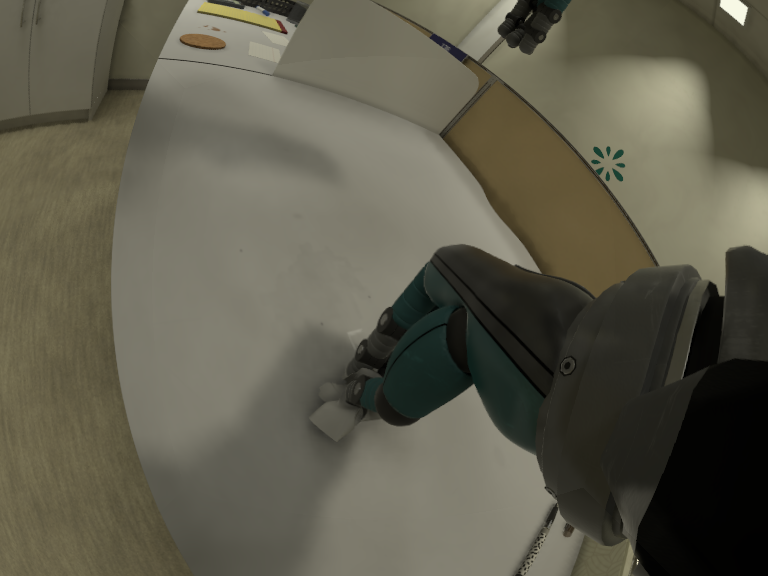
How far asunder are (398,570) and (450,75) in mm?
818

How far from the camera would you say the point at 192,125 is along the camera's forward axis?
23.7 centimetres

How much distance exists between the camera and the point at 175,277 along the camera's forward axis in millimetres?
162

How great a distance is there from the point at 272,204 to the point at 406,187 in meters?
0.229

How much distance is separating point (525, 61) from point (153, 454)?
252.1cm

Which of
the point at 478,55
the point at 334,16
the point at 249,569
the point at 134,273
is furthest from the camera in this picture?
the point at 478,55

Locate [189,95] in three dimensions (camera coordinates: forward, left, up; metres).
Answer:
(0.257, 0.244, 0.242)

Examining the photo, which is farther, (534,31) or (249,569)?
(534,31)

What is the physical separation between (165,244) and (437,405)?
20.0 cm

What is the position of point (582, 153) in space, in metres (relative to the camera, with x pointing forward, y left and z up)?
(1.425, -1.246, 0.845)

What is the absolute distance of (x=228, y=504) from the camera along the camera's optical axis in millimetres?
112

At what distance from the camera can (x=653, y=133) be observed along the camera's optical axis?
1.049m

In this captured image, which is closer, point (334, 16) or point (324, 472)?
point (324, 472)

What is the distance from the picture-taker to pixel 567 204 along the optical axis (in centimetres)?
55.3

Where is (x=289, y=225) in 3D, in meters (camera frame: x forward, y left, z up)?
(0.246, 0.083, 0.055)

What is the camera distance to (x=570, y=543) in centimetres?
21.6

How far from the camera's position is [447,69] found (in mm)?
534

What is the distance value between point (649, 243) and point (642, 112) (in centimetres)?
81.7

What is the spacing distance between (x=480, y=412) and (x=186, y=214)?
0.310 metres

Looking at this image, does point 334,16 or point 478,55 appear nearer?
point 334,16

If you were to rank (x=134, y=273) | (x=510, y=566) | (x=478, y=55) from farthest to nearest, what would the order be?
1. (x=478, y=55)
2. (x=510, y=566)
3. (x=134, y=273)

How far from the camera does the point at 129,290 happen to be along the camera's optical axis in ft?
0.448

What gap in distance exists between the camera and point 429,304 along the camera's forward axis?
14.6cm
